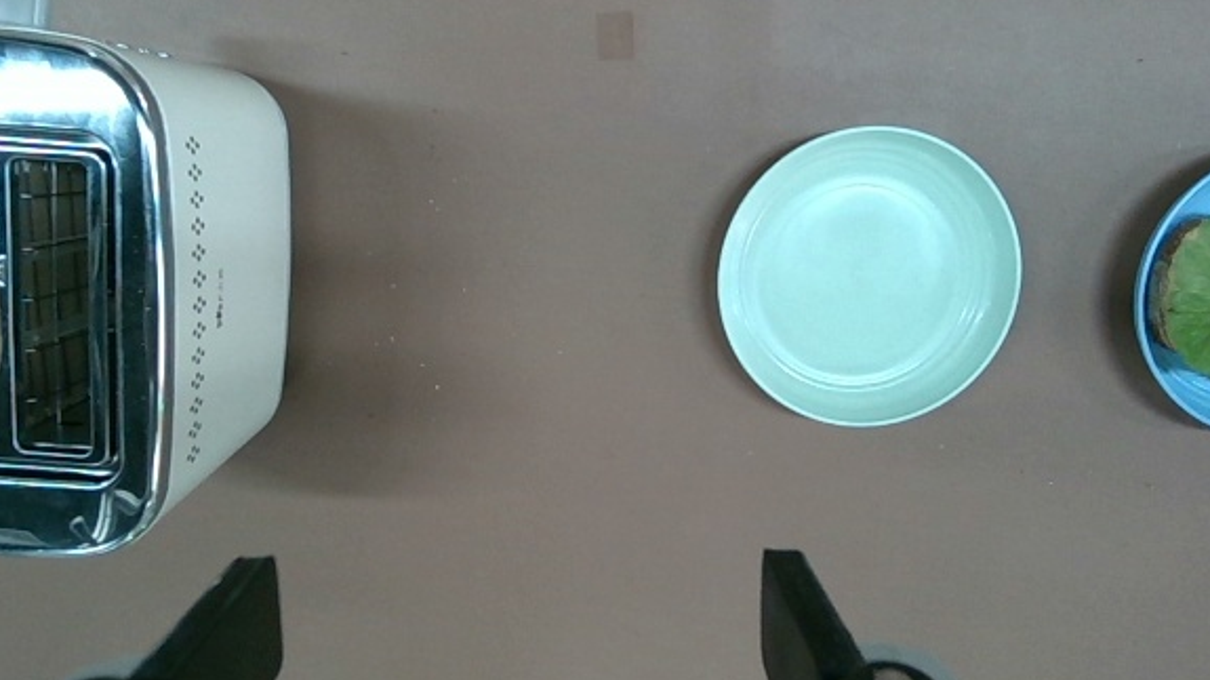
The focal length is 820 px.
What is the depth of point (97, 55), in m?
0.357
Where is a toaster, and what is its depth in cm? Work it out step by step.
Pixel: (118, 175)
Opposite edges: (93, 41), (93, 552)
Apparent span = 552 - 41 = 511 px
Real span: about 24.2 cm
Distance from the camera = focal length * real span / apparent span = 820 * 24.2 / 511 = 38.8 cm
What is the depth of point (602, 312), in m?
0.556
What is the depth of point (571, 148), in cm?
54.0
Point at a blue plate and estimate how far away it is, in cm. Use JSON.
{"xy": [1208, 401], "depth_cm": 54.9}
